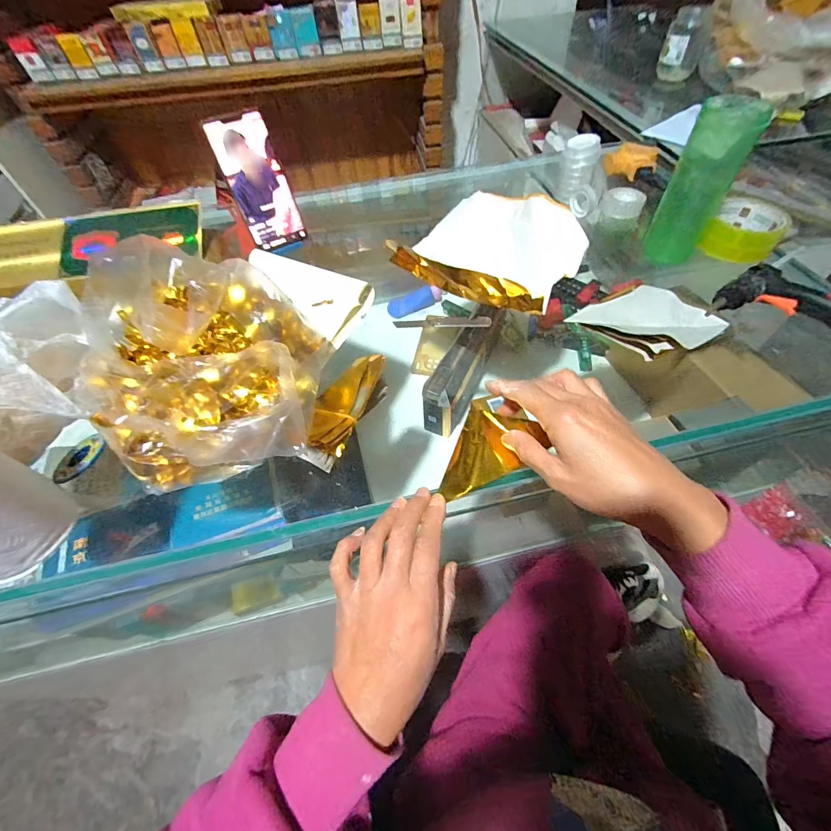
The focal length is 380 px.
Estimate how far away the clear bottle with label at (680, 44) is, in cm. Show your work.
Opposite edges: (694, 5), (671, 83)
Physical size across the line of sight ≈ 17.6 cm
Size in pixels = √((694 − 671)² + (83 − 5)²) = 81 px
Depth = focal length × physical size / size in pixels = 380 × 17.6 / 81 = 82.6 cm
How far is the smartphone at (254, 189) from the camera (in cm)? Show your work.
Opposite edges: (230, 117), (284, 247)
Physical size across the line of sight ≈ 18.4 cm
Size in pixels = √((284 − 230)² + (247 − 117)²) = 141 px
Depth = focal length × physical size / size in pixels = 380 × 18.4 / 141 = 49.6 cm
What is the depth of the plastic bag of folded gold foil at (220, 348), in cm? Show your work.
Opposite edges: (160, 240), (160, 492)
Physical size across the line of sight ≈ 21.4 cm
Size in pixels = 492 − 240 = 252 px
Depth = focal length × physical size / size in pixels = 380 × 21.4 / 252 = 32.3 cm
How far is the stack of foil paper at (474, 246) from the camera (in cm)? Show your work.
Opposite edges: (387, 241), (560, 279)
Physical size across the line of sight ≈ 22.1 cm
Size in pixels = √((560 − 387)² + (279 − 241)²) = 177 px
Depth = focal length × physical size / size in pixels = 380 × 22.1 / 177 = 47.4 cm
